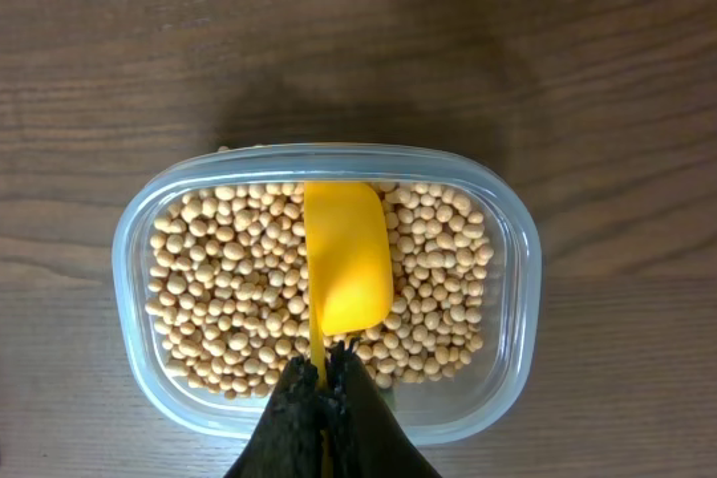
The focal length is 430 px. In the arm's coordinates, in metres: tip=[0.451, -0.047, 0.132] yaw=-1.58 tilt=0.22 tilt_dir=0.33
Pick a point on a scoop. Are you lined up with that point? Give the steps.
Scoop: pixel (348, 254)
Spot straight below the gripper: (324, 295)
Gap right in the picture: about 0.009 m
Gap up in the picture: about 0.014 m
Picture right, in the arm's axes = (cos(yaw), sin(yaw)) = (cos(-1.58), sin(-1.58)) = (-0.009, -1.000)
Picture up, in the arm's axes = (-sin(yaw), cos(yaw)) = (1.000, -0.009)
Move = gap right * picture right + gap up * picture up = 0.009 * (-0.009, -1.000) + 0.014 * (1.000, -0.009) = (0.014, -0.009) m
Goal = tip + move = (0.451, -0.047) + (0.014, -0.009) = (0.465, -0.056) m
Length of the move = sqrt(0.014^2 + (-0.009)^2) = 0.017 m
Lined up (within 0.02 m)? 0.017 < 0.02, so yes
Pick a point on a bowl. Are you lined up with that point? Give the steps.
Bowl: pixel (445, 409)
Spot straight below the gripper: (324, 295)
Gap right in the picture: about 0.050 m
Gap up in the picture: about -0.054 m
Picture right, in the arm's axes = (cos(yaw), sin(yaw)) = (cos(-1.58), sin(-1.58)) = (-0.009, -1.000)
Picture up, in the arm's axes = (-sin(yaw), cos(yaw)) = (1.000, -0.009)
Move = gap right * picture right + gap up * picture up = 0.050 * (-0.009, -1.000) + (-0.054) * (1.000, -0.009) = (-0.054, -0.050) m
Goal = tip + move = (0.451, -0.047) + (-0.054, -0.050) = (0.397, -0.097) m
Length of the move = sqrt((-0.054)^2 + (-0.050)^2) = 0.074 m
Lined up (within 0.02 m)? 0.074 >= 0.02, so no
